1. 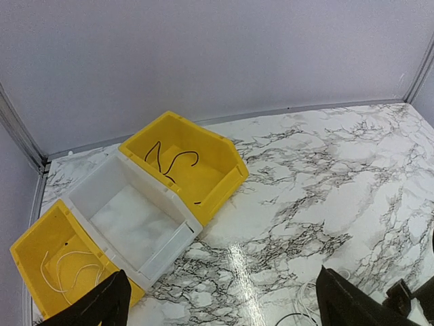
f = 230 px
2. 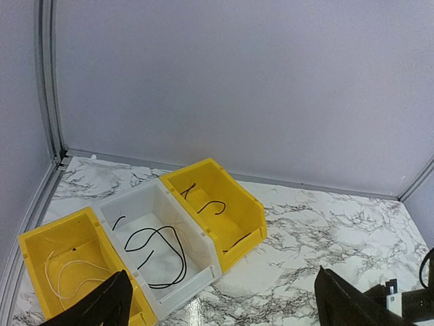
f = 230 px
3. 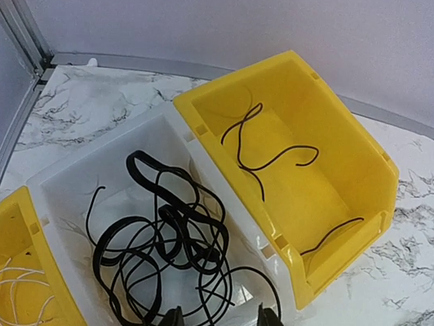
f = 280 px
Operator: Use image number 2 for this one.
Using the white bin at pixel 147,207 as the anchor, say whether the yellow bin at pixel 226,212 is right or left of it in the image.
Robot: right
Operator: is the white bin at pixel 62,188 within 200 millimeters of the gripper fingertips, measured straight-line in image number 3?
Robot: Yes.
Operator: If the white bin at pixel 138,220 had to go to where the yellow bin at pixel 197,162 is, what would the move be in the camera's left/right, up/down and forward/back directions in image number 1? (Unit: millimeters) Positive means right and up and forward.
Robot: +90, +95, +76
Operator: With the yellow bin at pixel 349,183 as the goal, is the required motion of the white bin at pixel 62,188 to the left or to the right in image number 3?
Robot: right
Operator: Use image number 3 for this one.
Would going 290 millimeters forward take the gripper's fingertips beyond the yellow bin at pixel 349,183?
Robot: Yes.
